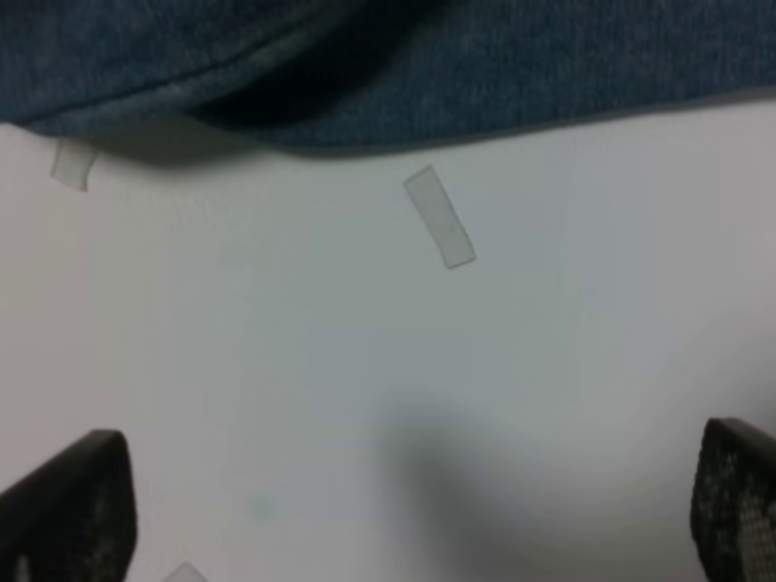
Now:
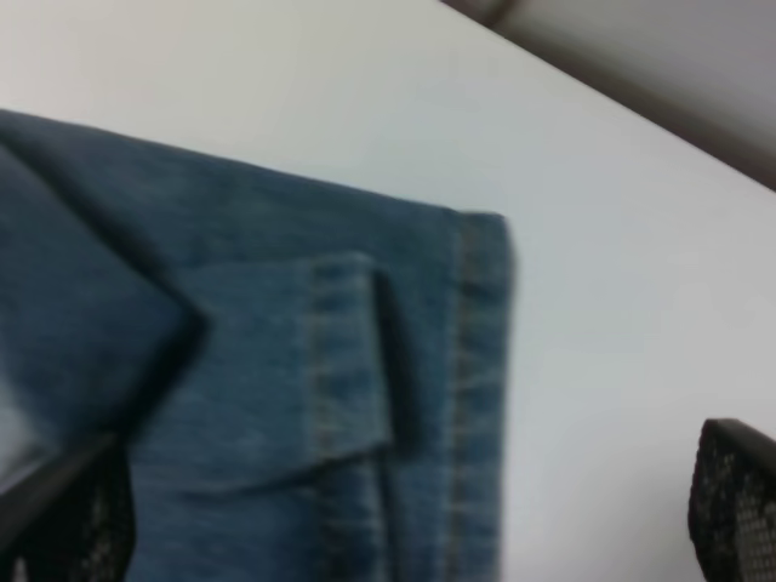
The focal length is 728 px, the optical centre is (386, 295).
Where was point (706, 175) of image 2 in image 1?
out of view
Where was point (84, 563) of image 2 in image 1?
on the gripper
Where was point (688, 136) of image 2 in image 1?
out of view
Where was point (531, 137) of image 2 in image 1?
out of view
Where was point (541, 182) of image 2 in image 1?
out of view
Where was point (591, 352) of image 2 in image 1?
out of view
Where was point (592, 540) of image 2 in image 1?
out of view
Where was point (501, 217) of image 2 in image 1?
out of view
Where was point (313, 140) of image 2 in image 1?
out of view
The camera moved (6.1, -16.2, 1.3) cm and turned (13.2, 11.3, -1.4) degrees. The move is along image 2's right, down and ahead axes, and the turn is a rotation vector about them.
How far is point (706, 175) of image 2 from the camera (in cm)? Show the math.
In image 1: out of view, so can't triangulate
Estimated depth ≈ 23.2 cm
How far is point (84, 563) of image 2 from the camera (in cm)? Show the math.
In image 1: it moves with the camera, so can't triangulate
Estimated depth ≈ 10.6 cm
